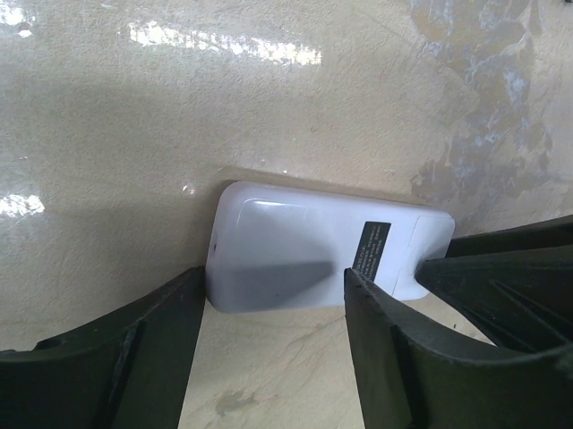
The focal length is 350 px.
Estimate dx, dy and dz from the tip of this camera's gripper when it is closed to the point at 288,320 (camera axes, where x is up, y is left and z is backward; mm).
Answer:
(-29, -6, -34)

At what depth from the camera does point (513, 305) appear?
0.158m

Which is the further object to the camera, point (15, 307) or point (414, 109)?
point (414, 109)

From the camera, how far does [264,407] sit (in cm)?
19.5

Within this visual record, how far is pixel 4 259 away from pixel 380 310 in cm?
12.4

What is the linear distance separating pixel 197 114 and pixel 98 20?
0.134ft

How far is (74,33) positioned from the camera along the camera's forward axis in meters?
0.106

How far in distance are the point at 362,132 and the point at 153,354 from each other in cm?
12.7

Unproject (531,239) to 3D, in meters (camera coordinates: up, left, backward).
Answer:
(-0.011, -0.120, -0.174)

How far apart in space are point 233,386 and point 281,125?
133mm

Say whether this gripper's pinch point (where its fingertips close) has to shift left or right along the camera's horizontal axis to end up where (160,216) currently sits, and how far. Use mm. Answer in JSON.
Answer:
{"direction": "left", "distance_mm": 43}

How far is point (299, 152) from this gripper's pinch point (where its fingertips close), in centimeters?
5.4

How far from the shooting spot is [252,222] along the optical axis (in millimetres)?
131

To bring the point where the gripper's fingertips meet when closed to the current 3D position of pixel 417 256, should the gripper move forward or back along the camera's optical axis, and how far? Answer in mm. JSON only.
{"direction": "forward", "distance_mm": 35}

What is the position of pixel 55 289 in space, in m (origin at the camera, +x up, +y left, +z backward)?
(-0.026, 0.087, -0.127)

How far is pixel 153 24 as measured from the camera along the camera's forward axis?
0.114m

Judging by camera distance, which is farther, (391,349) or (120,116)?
(120,116)

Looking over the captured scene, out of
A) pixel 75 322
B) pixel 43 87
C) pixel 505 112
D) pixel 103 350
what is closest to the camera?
pixel 103 350

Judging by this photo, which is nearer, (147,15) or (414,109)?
(147,15)

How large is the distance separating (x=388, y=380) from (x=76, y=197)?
0.115m

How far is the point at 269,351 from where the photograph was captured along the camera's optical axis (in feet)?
0.600

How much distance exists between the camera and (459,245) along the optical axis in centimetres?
19.6

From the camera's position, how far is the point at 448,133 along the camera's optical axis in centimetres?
19.0

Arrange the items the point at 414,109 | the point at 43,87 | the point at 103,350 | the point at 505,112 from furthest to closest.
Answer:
1. the point at 505,112
2. the point at 414,109
3. the point at 43,87
4. the point at 103,350

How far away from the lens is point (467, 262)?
0.169m

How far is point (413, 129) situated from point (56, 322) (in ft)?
0.589

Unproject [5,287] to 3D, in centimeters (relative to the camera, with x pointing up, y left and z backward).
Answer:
(-2.4, 9.9, -12.0)
